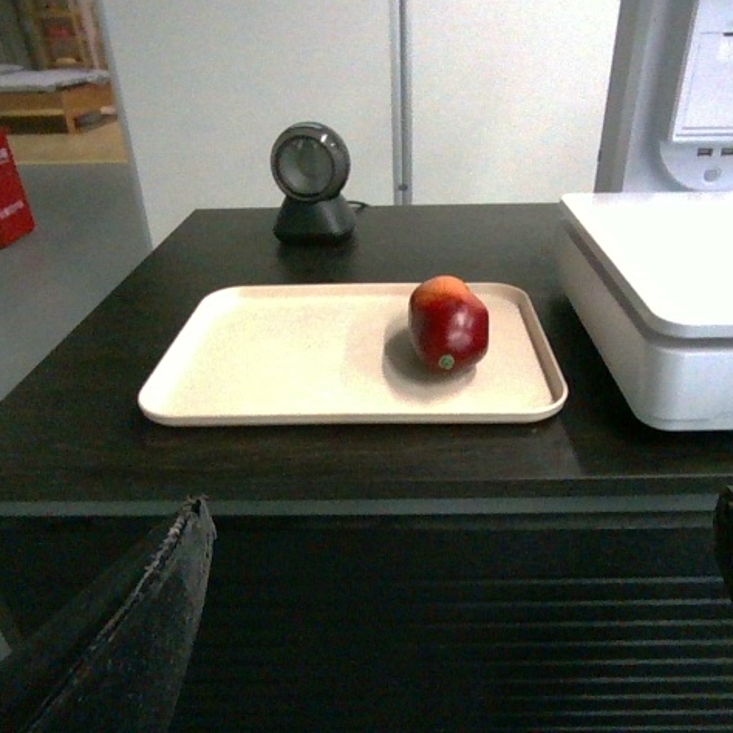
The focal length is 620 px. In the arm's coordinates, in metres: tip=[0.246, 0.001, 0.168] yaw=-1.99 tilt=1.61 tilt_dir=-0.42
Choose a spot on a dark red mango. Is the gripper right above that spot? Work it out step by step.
Dark red mango: at (450, 322)
Going straight down, the gripper lands: below the picture
Offset right in the picture ≈ 0.029 m
Offset up in the picture ≈ 0.333 m
Picture right, in the arm's axes = (cos(yaw), sin(yaw)) = (cos(-1.99), sin(-1.99)) = (-0.407, -0.913)
Picture up, in the arm's axes = (-sin(yaw), cos(yaw)) = (0.913, -0.407)
Move = offset right × picture right + offset up × picture up = 0.029 × (-0.407, -0.913) + 0.333 × (0.913, -0.407) = (0.292, -0.162) m
Goal = tip + move = (0.246, 0.001) + (0.292, -0.162) = (0.538, -0.161) m
Length of the move = √(0.292² + (-0.162)²) = 0.334 m
Lined up (within 0.02 m)? 0.334 ≥ 0.02, so no
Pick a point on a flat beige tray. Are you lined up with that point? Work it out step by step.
Flat beige tray: at (283, 364)
Going straight down, the gripper lands: below the picture
Offset right in the picture ≈ -0.098 m
Offset up in the picture ≈ 0.363 m
Picture right, in the arm's axes = (cos(yaw), sin(yaw)) = (cos(-1.99), sin(-1.99)) = (-0.407, -0.913)
Picture up, in the arm's axes = (-sin(yaw), cos(yaw)) = (0.913, -0.407)
Move = offset right × picture right + offset up × picture up = -0.098 × (-0.407, -0.913) + 0.363 × (0.913, -0.407) = (0.371, -0.058) m
Goal = tip + move = (0.246, 0.001) + (0.371, -0.058) = (0.617, -0.057) m
Length of the move = √(0.371² + (-0.058)²) = 0.376 m
Lined up (within 0.02 m)? 0.376 ≥ 0.02, so no
